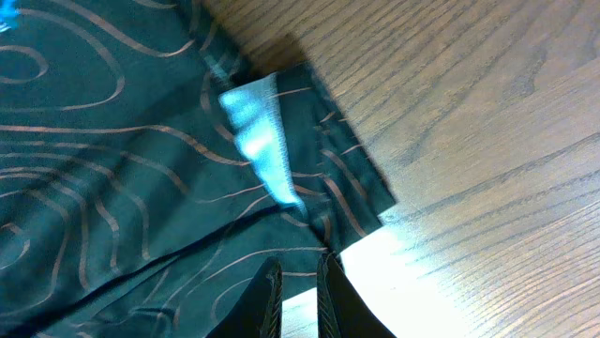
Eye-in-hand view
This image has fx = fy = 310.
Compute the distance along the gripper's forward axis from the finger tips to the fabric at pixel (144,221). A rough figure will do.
around 7 cm
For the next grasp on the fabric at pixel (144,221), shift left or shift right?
left
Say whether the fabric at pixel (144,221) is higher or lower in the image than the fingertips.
higher
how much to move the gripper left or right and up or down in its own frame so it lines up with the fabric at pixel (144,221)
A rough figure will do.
9 cm to the left, 3 cm down
